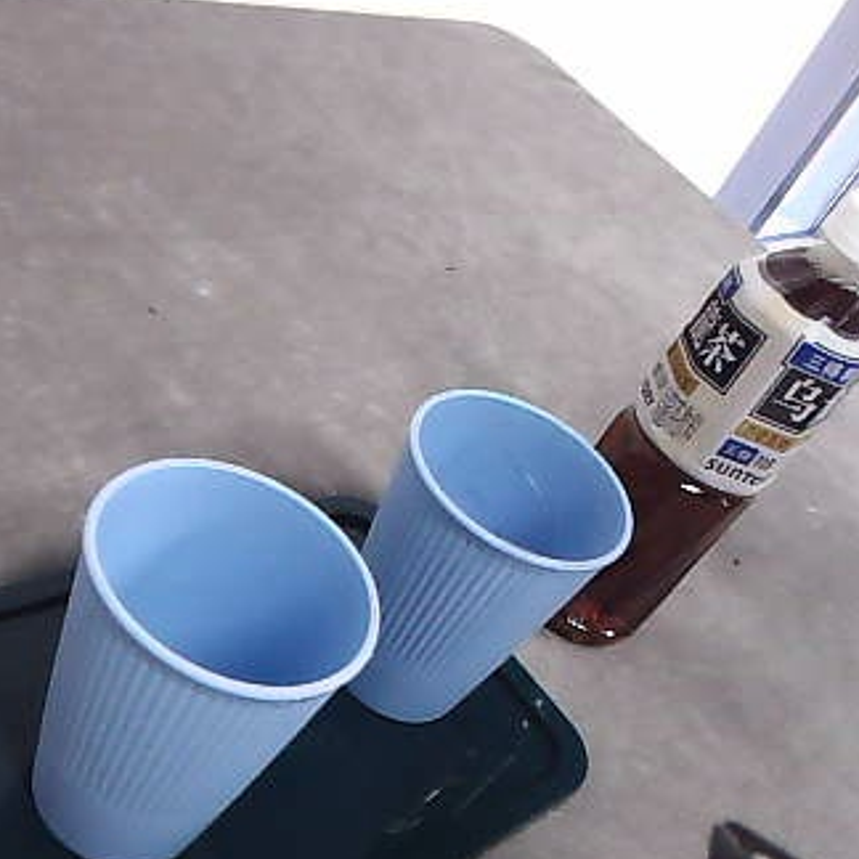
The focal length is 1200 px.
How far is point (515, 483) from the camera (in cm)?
44.5
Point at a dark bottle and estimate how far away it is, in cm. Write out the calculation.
Position in the image: (780, 343)
Edges: (661, 360), (778, 464)
Size in the image = sqrt((778 - 661)**2 + (464 - 360)**2) = 157 px
Physical size ~ 6.0 cm
Depth = focal length * physical size / size in the image = 1200 * 6.0 / 157 = 45.9 cm
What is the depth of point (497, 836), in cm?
43.8
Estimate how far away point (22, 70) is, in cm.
67.5
